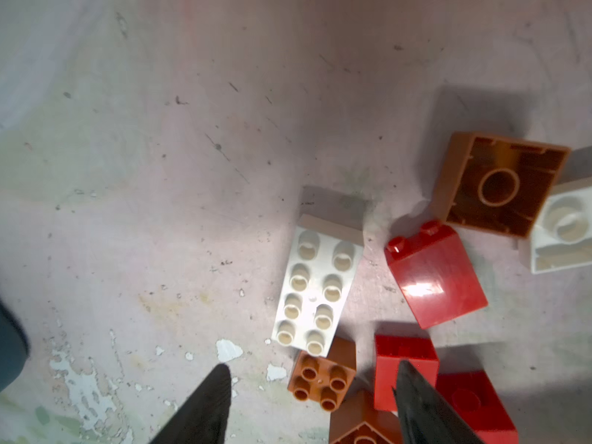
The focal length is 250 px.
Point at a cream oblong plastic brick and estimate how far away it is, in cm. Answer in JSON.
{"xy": [326, 247], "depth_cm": 11.8}
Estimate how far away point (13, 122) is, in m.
0.147
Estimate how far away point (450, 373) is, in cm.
14.8
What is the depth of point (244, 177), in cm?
13.2
